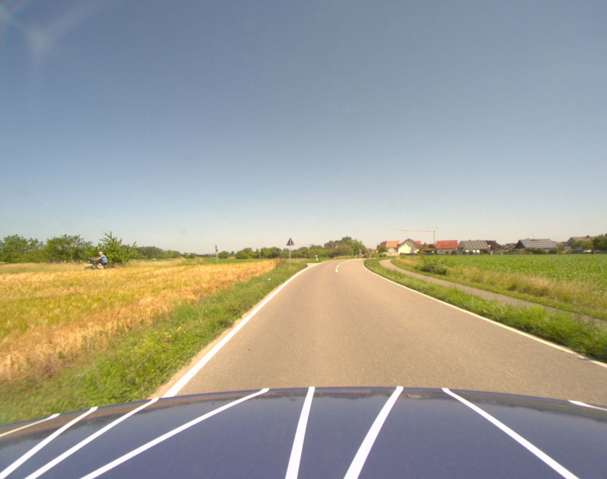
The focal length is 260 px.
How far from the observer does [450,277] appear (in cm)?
1723

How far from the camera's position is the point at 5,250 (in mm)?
74659

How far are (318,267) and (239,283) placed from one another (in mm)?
14192

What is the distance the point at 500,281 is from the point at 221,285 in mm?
13319

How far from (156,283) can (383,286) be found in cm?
1157

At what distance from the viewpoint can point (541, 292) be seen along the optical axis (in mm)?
10133

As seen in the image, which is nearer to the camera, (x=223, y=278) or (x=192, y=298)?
(x=192, y=298)

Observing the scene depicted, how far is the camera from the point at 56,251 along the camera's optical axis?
43.4 m

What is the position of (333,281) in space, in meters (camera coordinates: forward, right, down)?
(14.45, 1.74, 2.40)

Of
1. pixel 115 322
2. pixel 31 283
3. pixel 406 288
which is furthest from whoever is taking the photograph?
pixel 31 283

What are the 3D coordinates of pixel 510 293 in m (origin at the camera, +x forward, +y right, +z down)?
(11.29, 9.37, 2.44)

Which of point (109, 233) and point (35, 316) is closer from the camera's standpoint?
point (35, 316)

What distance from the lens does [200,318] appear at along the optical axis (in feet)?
19.4

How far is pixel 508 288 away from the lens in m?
11.9

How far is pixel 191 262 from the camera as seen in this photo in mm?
25941

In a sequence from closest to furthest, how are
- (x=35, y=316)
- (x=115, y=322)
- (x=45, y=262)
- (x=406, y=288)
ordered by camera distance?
1. (x=115, y=322)
2. (x=35, y=316)
3. (x=406, y=288)
4. (x=45, y=262)

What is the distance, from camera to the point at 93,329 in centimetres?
527

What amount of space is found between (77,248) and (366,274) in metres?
43.5

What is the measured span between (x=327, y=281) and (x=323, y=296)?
5174mm

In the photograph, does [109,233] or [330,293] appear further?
[109,233]

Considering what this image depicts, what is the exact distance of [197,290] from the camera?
9.63 meters

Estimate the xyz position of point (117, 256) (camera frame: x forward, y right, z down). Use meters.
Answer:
(30.31, -21.03, 2.01)

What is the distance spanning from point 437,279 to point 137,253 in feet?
113
